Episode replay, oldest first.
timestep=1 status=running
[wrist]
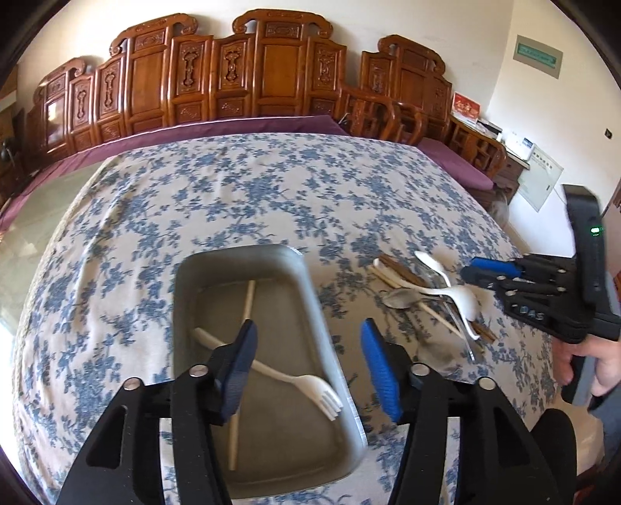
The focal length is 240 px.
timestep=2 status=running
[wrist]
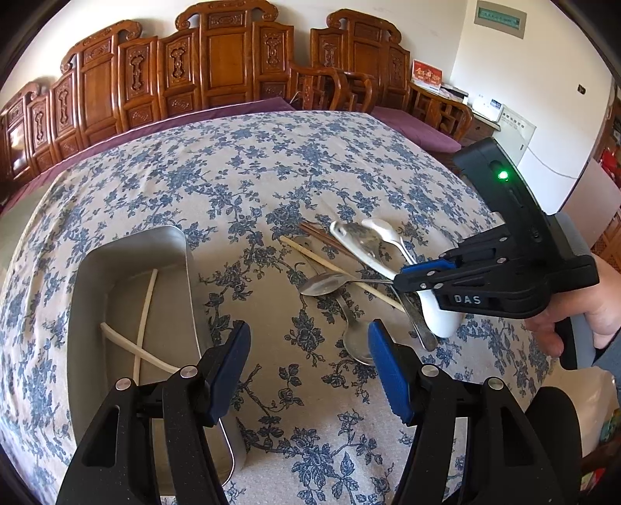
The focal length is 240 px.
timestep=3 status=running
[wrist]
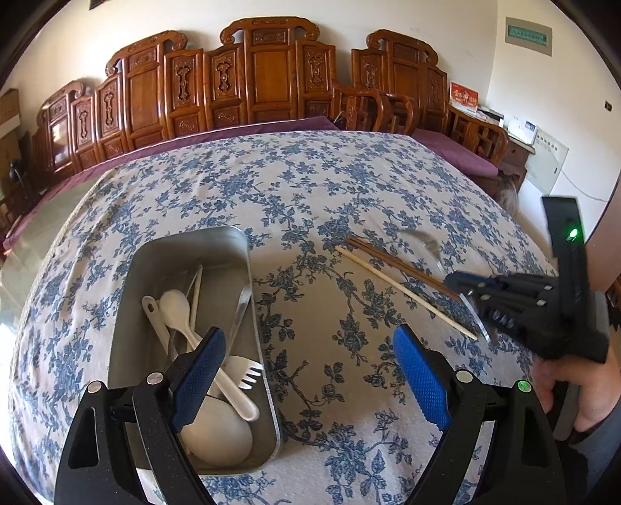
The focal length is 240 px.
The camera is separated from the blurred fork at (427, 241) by 30.6 centimeters.
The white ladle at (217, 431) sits 12.5 centimeters from the camera.
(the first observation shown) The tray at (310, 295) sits 21.3 centimeters from the camera.
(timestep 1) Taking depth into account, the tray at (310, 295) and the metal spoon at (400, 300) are 12.7 centimeters apart.
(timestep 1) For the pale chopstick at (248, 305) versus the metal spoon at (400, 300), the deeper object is the metal spoon.
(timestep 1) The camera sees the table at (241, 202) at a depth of 35.7 centimeters.
